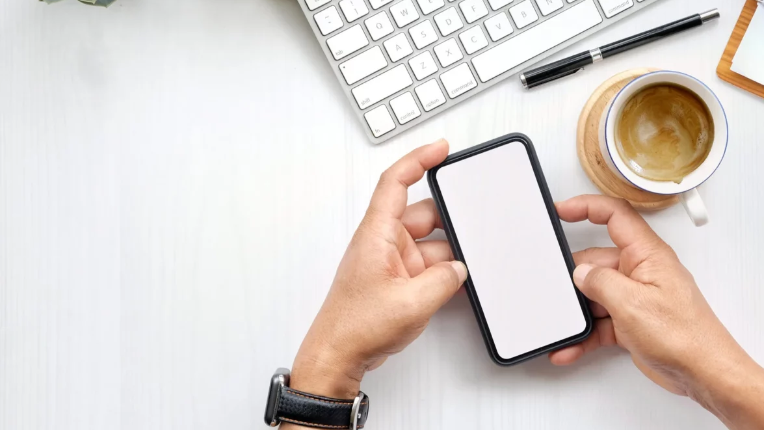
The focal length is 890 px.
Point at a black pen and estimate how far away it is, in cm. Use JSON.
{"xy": [610, 51], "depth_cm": 57.1}
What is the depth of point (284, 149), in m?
0.579
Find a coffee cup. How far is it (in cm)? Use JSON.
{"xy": [666, 136], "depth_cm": 54.4}
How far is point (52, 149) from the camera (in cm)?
57.9
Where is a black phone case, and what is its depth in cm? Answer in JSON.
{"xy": [461, 257], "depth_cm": 55.8}
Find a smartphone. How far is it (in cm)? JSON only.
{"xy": [511, 248], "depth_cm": 55.7}
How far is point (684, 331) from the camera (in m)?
0.514
